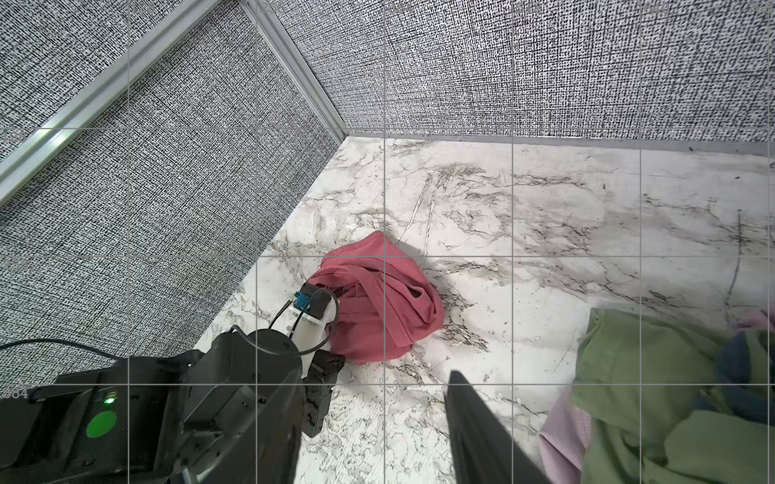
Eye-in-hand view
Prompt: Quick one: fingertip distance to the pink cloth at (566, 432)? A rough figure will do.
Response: about 237 millimeters

